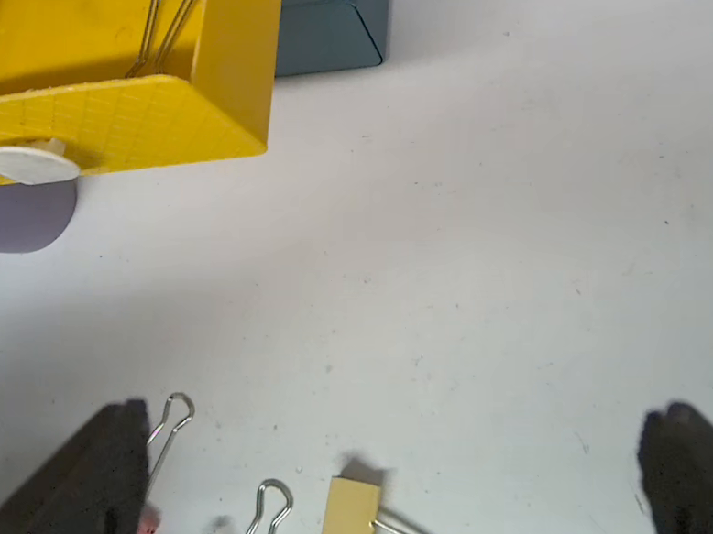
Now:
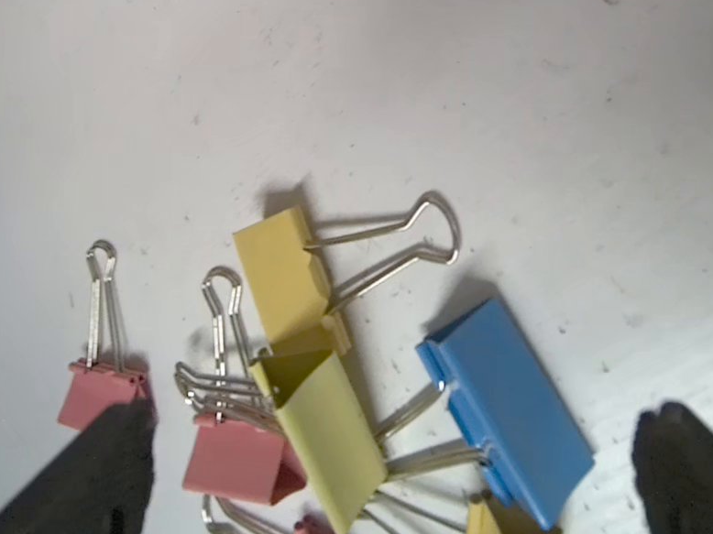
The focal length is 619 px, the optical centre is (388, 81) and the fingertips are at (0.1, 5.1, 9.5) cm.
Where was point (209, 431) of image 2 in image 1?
out of view
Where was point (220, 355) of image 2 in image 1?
out of view
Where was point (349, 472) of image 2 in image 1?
out of view
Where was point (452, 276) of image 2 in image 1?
out of view
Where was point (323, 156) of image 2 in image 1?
[413, 464]
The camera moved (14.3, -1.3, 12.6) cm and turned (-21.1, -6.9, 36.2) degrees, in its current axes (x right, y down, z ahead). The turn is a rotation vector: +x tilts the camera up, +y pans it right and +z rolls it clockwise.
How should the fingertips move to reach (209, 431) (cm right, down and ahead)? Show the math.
In image 1: out of view, so can't triangulate
Depth by eye ≈ 25.6 cm
Right of the camera ≈ -7.4 cm
Down from the camera ≈ 13.6 cm
Offset = (right, down, depth) - fingertips = (-7.4, 13.6, 25.6) - (0.1, 5.1, 9.5) = (-7.5, 8.5, 16.1) cm
Would closing now pinch that exact spot? no
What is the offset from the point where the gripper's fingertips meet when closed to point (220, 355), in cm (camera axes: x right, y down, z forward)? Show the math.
In image 1: out of view, so can't triangulate
Depth by eye ≈ 25.5 cm
Right of the camera ≈ -7.0 cm
Down from the camera ≈ 10.6 cm
Offset = (right, down, depth) - fingertips = (-7.0, 10.6, 25.5) - (0.1, 5.1, 9.5) = (-7.1, 5.5, 16.0) cm
Would closing now pinch that exact spot? no
